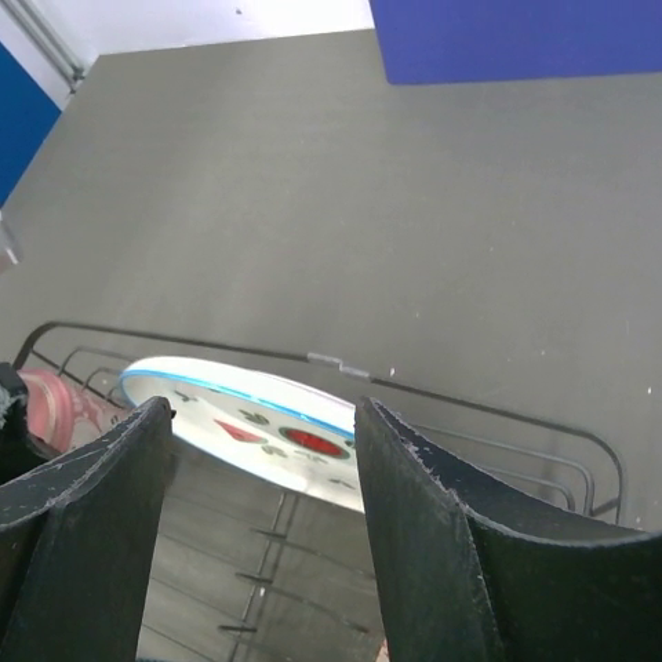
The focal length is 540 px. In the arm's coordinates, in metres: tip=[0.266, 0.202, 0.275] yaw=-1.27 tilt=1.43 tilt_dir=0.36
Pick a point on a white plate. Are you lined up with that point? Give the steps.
White plate: at (277, 428)
Where the gripper would land, going straight down: (410, 557)
Error right in the image ≈ -0.044 m
Error up in the image ≈ 0.048 m
Image right, in the arm's axes = (cos(yaw), sin(yaw)) = (cos(-1.27), sin(-1.27)) = (0.296, -0.955)
Image up, in the arm's axes = (-sin(yaw), cos(yaw)) = (0.955, 0.296)
Move = error right × image right + error up × image up = -0.044 × (0.296, -0.955) + 0.048 × (0.955, 0.296) = (0.033, 0.056) m
Goal = tip + move = (0.266, 0.202) + (0.033, 0.056) = (0.299, 0.258) m
Distance to move = √(0.033² + 0.056²) = 0.065 m
Lined up (within 0.02 m)? 0.065 ≥ 0.02, so no
